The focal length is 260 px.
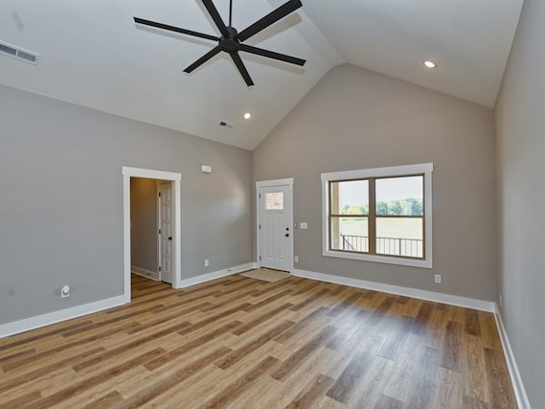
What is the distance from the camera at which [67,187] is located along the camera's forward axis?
3.71 metres

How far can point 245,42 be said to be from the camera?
3.99 meters

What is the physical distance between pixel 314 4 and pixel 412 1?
135 cm

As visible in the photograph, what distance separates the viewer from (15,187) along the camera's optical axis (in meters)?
3.30

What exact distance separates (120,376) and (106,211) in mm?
2532

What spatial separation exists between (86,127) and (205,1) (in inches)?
113

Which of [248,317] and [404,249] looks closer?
[248,317]

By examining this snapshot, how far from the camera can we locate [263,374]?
94.9 inches

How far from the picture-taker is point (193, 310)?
3.92m

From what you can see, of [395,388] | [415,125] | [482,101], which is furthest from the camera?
[415,125]

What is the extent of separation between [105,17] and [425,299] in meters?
5.87

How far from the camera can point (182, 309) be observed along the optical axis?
13.0 ft

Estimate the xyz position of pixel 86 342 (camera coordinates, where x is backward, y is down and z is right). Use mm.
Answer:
(-3045, 1600, -2154)

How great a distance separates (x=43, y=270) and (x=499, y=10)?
555cm

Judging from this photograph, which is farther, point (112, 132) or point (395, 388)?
point (112, 132)

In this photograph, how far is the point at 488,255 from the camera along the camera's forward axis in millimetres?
3681

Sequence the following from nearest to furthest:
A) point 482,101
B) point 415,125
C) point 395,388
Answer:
point 395,388, point 482,101, point 415,125

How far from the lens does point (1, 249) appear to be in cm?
319

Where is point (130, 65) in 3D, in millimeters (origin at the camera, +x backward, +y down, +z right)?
(-3590, -1909, -1944)

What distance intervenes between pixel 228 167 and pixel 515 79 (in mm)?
4969

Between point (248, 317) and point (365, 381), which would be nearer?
point (365, 381)

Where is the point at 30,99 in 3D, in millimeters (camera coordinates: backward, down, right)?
(-3414, -1368, -3141)

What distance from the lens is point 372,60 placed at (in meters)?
4.17
